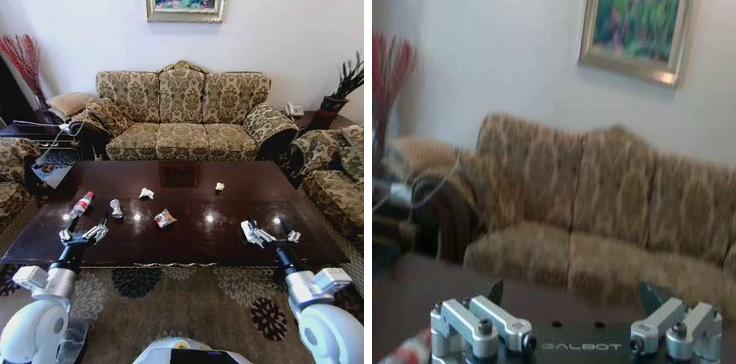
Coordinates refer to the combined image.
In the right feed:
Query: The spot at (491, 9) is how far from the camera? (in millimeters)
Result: 2238
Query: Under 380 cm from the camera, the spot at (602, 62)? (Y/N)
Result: Y
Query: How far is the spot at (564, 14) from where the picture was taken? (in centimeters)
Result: 220.6
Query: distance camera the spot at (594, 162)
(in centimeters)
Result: 200.3
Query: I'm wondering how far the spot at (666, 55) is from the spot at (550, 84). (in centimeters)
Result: 89.1
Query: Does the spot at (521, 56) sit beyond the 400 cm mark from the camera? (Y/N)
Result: N
